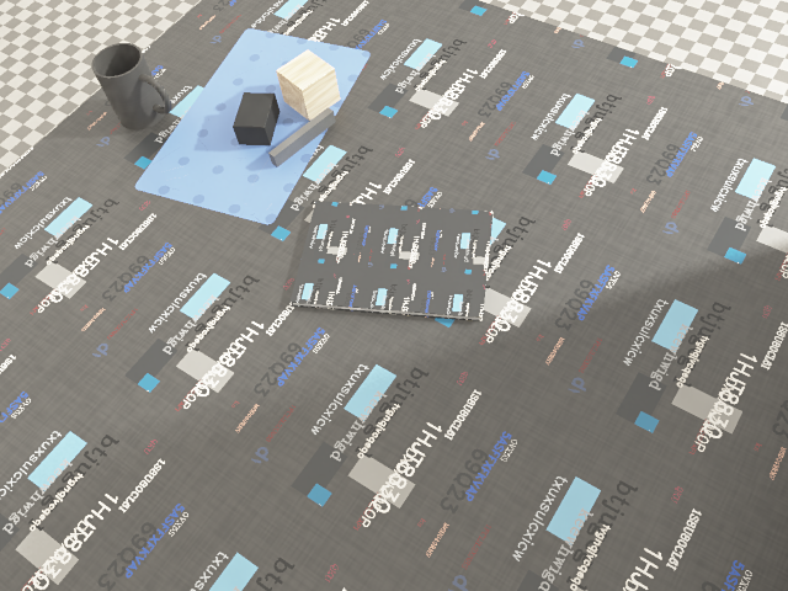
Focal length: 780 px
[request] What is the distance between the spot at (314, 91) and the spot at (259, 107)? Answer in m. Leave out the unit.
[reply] 0.078
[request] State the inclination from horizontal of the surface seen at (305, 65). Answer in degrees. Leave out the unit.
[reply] 0
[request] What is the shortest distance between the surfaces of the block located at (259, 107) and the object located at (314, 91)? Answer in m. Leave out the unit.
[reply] 0.017
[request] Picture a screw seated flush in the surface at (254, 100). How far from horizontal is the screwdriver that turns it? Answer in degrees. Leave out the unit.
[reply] 90
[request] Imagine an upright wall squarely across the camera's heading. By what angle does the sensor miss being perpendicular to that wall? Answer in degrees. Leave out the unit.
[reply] 33
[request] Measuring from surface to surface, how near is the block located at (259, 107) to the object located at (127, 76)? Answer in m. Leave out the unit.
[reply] 0.093
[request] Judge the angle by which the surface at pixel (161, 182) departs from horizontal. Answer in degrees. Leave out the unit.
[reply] 0
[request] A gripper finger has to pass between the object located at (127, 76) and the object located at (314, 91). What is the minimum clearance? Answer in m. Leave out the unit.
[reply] 0.147
